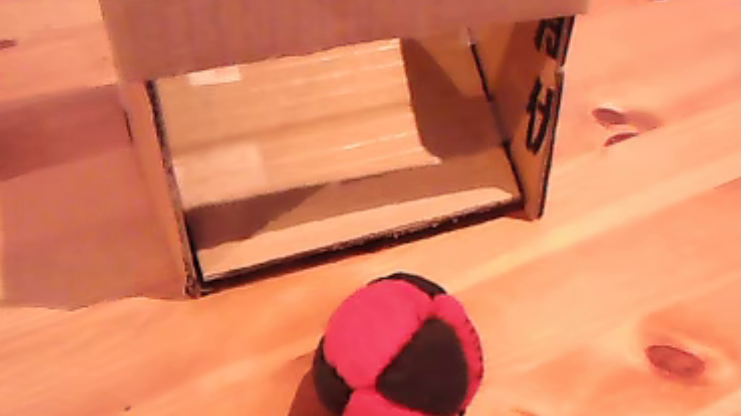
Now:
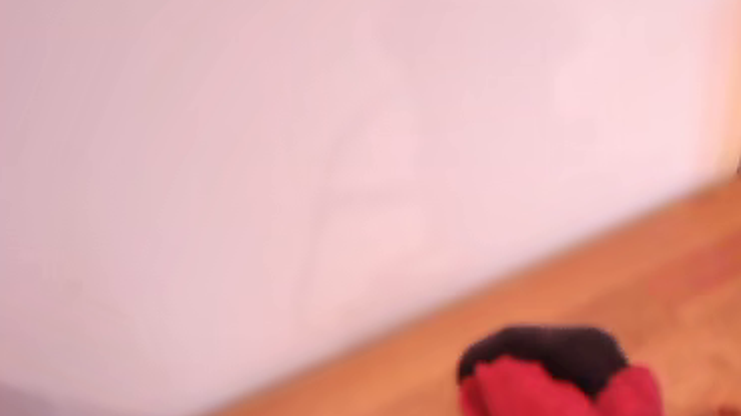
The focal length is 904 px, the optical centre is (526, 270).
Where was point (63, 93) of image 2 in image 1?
out of view
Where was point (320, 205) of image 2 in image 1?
out of view
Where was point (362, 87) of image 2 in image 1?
out of view
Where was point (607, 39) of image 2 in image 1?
out of view
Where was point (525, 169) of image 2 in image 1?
out of view
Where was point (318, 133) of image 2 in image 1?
out of view
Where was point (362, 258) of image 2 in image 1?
out of view
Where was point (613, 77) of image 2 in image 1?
out of view
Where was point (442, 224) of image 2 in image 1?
out of view
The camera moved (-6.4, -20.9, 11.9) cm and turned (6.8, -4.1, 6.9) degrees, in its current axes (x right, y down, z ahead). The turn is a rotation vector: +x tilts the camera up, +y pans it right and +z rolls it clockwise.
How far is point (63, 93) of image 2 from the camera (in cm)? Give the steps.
In image 1: out of view, so can't triangulate
Depth ~ 33.9 cm
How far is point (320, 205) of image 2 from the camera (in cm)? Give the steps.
In image 1: out of view, so can't triangulate
Depth ~ 43.3 cm
